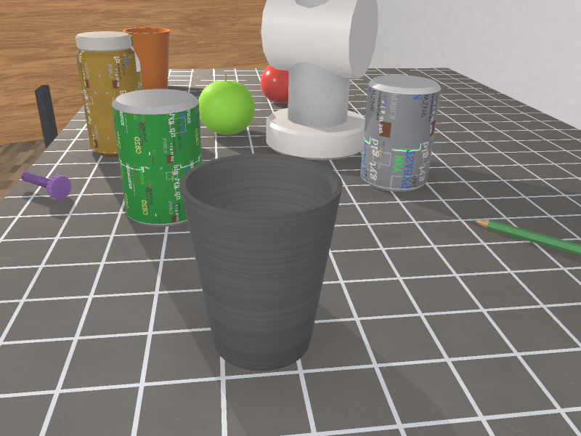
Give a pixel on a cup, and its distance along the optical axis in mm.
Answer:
(261,251), 262 mm

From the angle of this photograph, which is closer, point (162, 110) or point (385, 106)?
point (162, 110)

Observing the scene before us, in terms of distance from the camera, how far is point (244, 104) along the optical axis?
687 mm

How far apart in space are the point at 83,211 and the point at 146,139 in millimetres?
118

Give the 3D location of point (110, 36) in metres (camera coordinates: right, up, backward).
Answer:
(-0.202, 0.202, -0.581)

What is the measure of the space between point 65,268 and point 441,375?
0.29 metres

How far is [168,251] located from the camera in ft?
1.43

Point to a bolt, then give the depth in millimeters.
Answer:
(53,184), 508 millimeters

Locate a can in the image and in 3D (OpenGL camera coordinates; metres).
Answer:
[399, 131], at (0.110, 0.087, -0.525)

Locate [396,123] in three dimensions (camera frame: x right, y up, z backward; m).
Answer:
(0.107, 0.094, -0.522)

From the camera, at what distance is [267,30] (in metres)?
0.61

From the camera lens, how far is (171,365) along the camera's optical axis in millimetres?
314

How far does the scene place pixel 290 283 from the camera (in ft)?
0.91

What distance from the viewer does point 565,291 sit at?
0.39m

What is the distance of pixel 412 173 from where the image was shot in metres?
0.55

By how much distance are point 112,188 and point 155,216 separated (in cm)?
11.2

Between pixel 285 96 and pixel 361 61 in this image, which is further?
pixel 285 96

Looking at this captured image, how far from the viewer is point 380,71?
1.16 m

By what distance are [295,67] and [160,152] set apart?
0.26 metres

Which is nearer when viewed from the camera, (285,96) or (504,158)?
(504,158)
